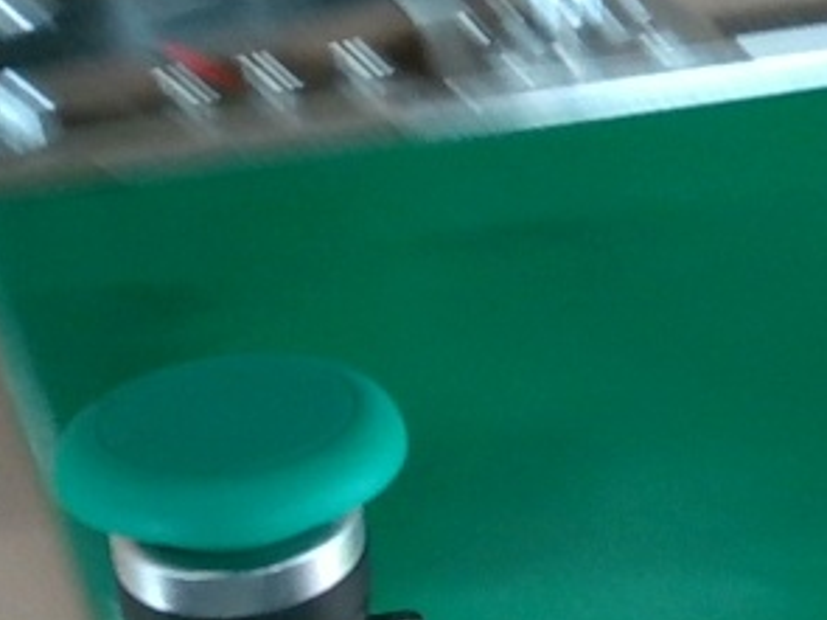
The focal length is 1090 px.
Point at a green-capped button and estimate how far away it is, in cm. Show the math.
Position in the image: (234, 450)
Edges: (56, 466), (405, 439)
Apparent span = √((405 − 56)² + (466 − 439)²) = 350 px
True span ≈ 4.0 cm
Depth = focal length × true span ÷ apparent span = 1090 × 4.0 ÷ 350 = 12.5 cm
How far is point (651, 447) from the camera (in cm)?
20.4
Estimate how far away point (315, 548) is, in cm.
12.0
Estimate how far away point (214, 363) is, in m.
0.140
